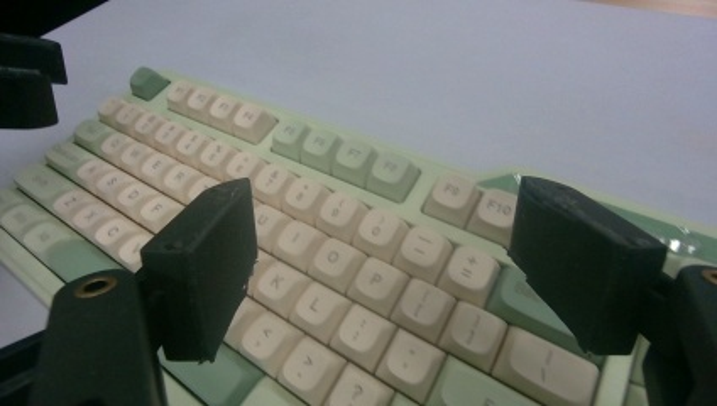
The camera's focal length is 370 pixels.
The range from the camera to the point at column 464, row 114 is 23.0 centimeters.
